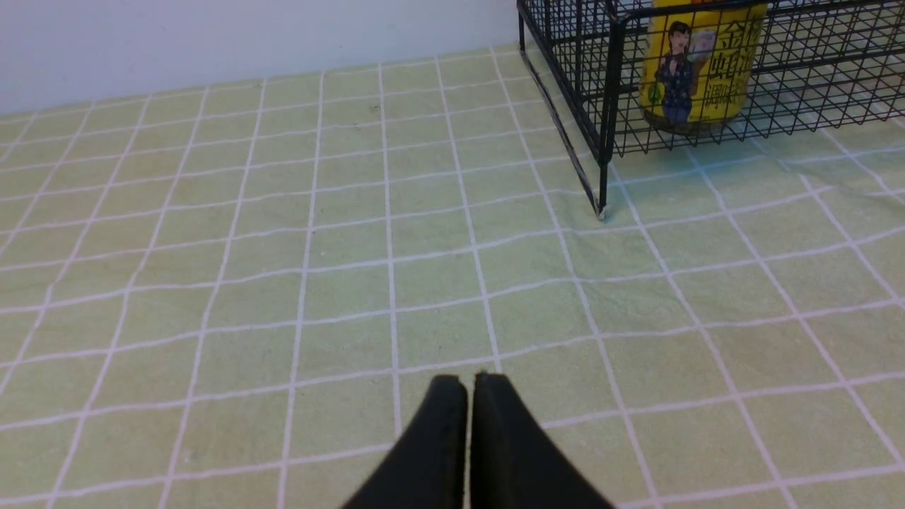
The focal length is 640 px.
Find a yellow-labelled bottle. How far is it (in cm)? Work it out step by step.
Location: (705, 41)
Edges: (645, 57), (750, 73)
Size in pixels = sqrt((750 - 645)**2 + (73 - 57)**2) = 106 px
Real size ~ 5.4 cm
Distance = focal length * real size / size in pixels = 640 * 5.4 / 106 = 32.6 cm
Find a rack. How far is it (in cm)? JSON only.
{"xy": [796, 80], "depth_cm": 46.8}
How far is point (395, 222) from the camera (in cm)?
38.3
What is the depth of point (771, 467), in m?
0.247
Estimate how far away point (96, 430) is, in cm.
28.5
